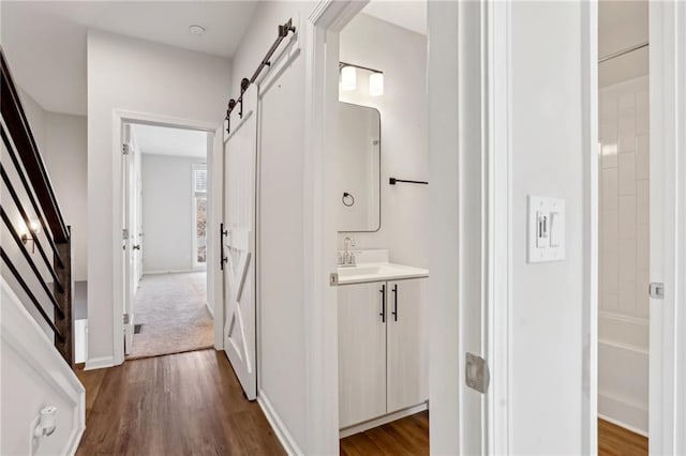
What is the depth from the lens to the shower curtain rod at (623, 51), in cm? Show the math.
Opposite edges: (597, 61), (649, 43)
Physical span parallel to the image plane ≈ 33.2 cm
Span in pixels = √((649 − 597)² + (61 − 43)²) = 55 px
Focal length ≈ 360 px
Depth = focal length × physical span / span in pixels = 360 × 33.2 / 55 = 217.3 cm
